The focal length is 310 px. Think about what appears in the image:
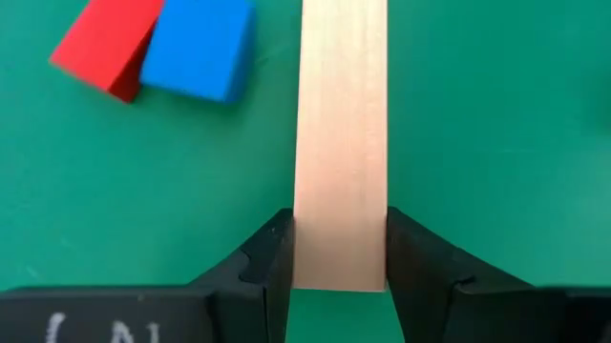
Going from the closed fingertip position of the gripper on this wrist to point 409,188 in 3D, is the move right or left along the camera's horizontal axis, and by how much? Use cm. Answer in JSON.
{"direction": "right", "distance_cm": 3.0}

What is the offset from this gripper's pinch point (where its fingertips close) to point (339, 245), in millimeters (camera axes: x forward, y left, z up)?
(-16, 1, -2)

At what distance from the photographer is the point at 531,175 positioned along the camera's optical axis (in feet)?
0.413

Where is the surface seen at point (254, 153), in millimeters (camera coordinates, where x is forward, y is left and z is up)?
(121, 21, 8)

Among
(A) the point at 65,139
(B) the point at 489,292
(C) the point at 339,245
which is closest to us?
(B) the point at 489,292

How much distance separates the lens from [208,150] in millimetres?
120

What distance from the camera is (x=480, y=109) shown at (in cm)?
12.8

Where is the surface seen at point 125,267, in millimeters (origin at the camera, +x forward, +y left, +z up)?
(113, 67, -34)

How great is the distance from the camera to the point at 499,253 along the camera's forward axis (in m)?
0.122

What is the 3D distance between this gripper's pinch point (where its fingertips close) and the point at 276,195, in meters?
0.027

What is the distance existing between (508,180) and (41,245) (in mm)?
182

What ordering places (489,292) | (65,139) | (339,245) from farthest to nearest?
(65,139), (339,245), (489,292)

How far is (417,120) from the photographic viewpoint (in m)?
0.126

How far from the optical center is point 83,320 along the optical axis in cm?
3.6

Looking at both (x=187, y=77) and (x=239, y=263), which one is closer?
(x=239, y=263)

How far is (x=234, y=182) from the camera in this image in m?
0.119

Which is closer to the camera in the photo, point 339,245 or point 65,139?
point 339,245

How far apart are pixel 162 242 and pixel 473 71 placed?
0.467ft

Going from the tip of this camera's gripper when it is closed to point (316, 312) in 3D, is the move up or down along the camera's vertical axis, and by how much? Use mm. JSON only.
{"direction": "down", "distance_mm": 33}

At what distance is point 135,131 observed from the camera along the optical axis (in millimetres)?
119

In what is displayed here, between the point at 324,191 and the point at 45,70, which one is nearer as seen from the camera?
the point at 324,191

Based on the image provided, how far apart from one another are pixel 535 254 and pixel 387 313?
0.211 ft

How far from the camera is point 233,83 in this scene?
105 mm

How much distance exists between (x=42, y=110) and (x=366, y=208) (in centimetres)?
12.7

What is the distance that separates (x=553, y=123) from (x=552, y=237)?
0.157ft

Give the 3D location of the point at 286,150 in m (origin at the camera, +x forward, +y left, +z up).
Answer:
(0.121, 0.008, 0.010)

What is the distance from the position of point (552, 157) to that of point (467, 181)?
0.127ft
